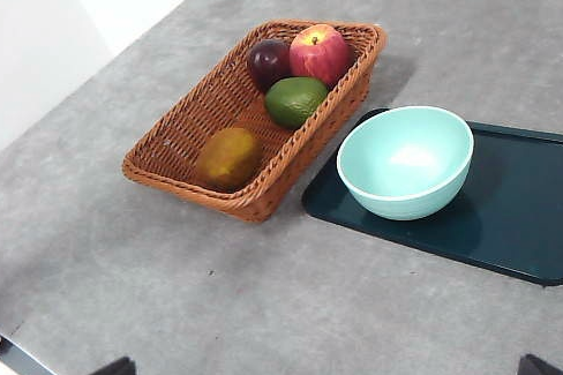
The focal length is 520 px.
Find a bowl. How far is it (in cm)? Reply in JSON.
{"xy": [406, 159], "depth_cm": 50.8}
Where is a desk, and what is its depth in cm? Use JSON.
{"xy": [329, 353], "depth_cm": 41.5}
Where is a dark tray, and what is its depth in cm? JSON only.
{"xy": [548, 203], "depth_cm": 44.6}
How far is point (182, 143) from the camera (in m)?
0.60
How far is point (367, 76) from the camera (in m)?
0.59
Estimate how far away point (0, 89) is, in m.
1.34
